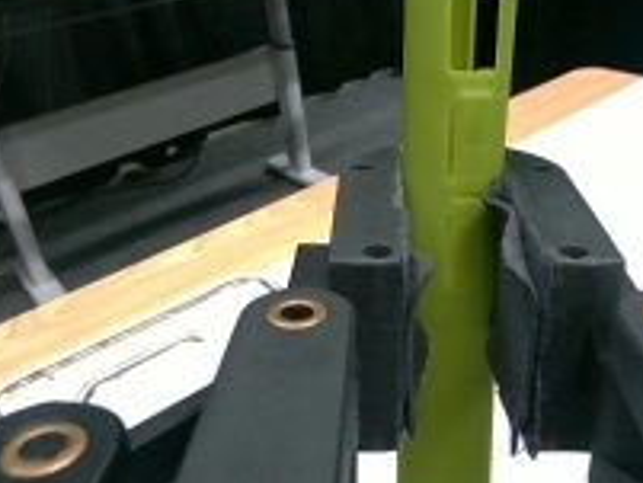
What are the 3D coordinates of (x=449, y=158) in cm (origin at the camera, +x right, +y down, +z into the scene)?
(1.9, -1.2, 10.0)

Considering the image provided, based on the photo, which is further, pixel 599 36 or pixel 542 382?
pixel 599 36

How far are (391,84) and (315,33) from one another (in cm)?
36.0

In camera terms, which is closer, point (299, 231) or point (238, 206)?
point (299, 231)

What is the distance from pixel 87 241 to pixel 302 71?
98.3 centimetres

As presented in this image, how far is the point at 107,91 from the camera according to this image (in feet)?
6.268

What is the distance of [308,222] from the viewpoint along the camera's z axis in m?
0.491

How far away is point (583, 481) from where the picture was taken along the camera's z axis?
0.252m

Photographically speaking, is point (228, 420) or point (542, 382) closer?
point (228, 420)

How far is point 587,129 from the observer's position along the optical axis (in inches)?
20.79

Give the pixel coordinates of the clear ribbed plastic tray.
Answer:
(119, 347)

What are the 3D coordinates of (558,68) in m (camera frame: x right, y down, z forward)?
(0.548, -0.399, 1.548)

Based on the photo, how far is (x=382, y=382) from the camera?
8.7 cm

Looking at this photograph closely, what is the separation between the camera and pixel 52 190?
1954 millimetres

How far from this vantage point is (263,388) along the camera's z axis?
67mm

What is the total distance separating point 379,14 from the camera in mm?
2517

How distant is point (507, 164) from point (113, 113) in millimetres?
1672

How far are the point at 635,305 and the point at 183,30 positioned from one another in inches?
80.37

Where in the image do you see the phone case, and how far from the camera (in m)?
(452, 174), 0.100 m
